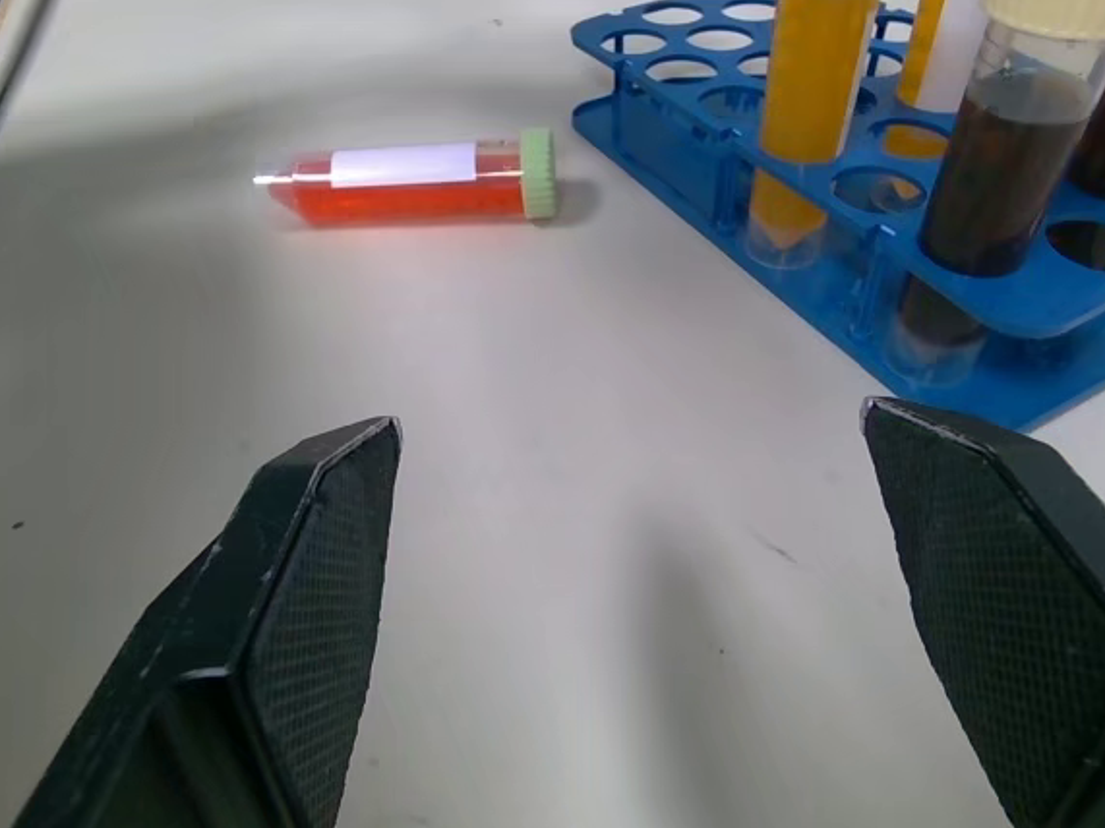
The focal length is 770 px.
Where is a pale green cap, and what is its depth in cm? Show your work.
Pixel: (537, 138)
Endpoints: (538, 128), (538, 219)
Size in pixels = 219 - 128 = 91 px
Real size ≈ 3.6 cm
Depth = focal length · real size / size in pixels = 770 · 3.6 / 91 = 30.5 cm
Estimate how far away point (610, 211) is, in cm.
30.4
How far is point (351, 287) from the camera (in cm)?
27.0
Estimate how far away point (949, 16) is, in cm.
25.5
